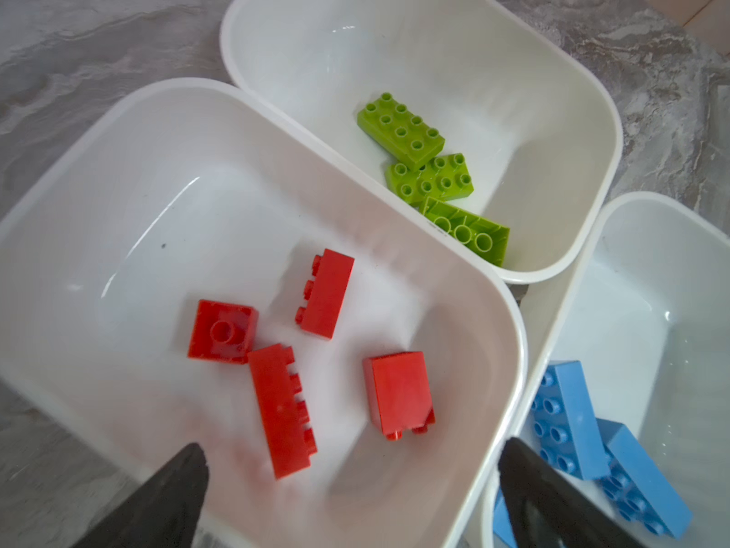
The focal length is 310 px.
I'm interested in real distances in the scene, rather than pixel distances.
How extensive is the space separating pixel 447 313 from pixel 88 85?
11.97 inches

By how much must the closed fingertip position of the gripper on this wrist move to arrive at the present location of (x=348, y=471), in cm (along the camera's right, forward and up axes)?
(-0.5, 9.6, -6.2)

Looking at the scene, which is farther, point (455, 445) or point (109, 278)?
point (109, 278)

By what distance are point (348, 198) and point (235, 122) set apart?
7.8 centimetres

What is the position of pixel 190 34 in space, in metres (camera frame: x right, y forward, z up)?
(-0.141, 0.247, 0.180)

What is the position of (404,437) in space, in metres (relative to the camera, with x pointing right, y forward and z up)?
(0.025, 0.196, -0.099)

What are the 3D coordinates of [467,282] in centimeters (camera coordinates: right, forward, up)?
(5.8, 17.8, -0.5)

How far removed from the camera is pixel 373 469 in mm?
190

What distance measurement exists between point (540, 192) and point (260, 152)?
205mm

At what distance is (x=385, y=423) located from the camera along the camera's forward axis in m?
0.17

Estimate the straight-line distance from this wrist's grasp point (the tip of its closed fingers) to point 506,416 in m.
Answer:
0.09

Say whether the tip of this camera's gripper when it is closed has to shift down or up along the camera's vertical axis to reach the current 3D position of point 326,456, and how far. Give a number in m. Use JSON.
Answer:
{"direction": "down", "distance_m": 0.054}

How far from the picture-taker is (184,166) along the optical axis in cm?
19.9

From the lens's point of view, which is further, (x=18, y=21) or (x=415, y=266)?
(x=18, y=21)

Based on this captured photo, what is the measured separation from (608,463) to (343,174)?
9.21 inches

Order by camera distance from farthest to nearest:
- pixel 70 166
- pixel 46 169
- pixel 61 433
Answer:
1. pixel 46 169
2. pixel 61 433
3. pixel 70 166

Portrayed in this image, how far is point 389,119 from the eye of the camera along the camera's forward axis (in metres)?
0.23

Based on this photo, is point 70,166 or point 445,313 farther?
point 445,313

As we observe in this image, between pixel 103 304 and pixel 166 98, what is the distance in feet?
0.40

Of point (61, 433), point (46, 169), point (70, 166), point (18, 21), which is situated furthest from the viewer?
point (18, 21)

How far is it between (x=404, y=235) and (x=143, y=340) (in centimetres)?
17.2

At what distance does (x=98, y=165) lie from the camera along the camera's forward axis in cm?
15.4

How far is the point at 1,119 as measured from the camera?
20.4cm

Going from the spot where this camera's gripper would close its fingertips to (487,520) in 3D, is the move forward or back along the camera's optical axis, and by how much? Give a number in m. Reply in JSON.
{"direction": "forward", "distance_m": 0.048}

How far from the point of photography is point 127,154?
0.542ft

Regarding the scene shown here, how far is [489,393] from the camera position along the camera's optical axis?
0.16m

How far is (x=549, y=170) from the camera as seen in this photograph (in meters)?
0.25
